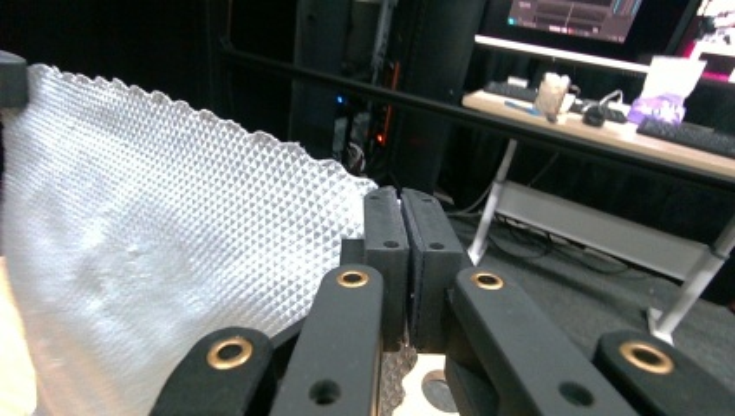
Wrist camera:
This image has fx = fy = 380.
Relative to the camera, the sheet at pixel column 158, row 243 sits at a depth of 189mm.
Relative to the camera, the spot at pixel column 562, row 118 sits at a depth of 1044mm.
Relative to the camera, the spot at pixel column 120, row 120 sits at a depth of 197mm.
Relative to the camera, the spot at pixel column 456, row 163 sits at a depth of 1980mm.
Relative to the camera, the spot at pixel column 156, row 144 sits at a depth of 189mm.
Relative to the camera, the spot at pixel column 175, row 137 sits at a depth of 185mm.
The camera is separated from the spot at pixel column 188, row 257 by 184mm.
